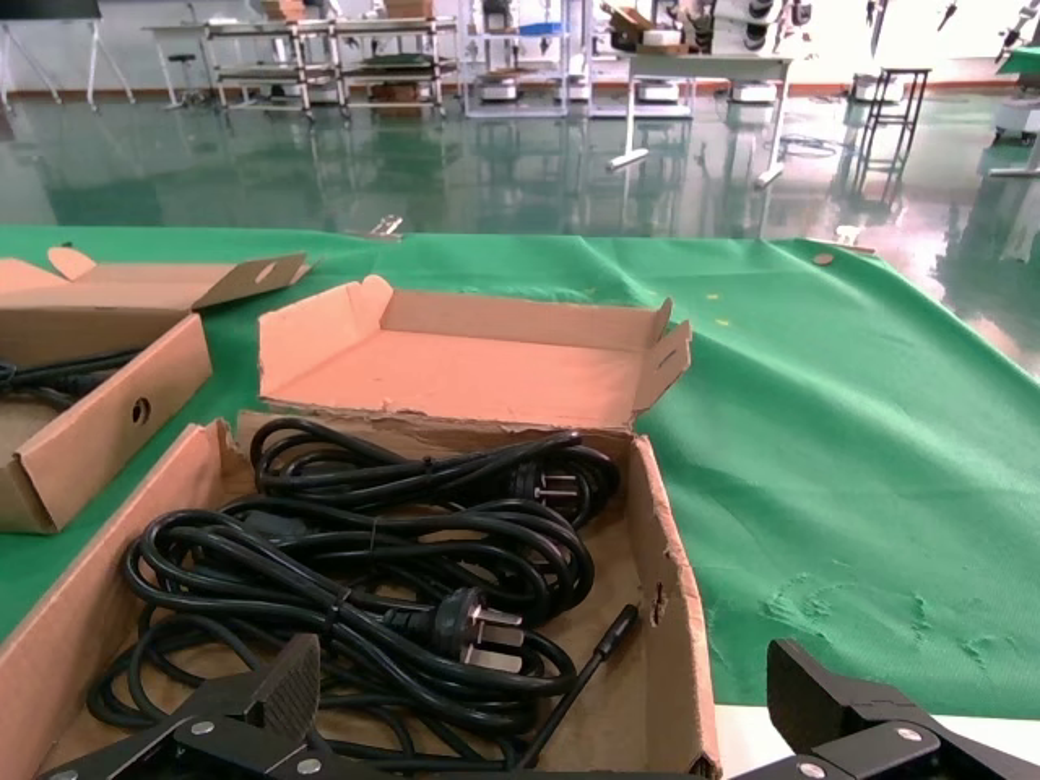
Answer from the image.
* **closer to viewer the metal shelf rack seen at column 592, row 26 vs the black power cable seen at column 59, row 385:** the black power cable
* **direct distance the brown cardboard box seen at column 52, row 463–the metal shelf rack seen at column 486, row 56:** 440.5 cm
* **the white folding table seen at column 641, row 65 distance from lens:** 262.4 cm
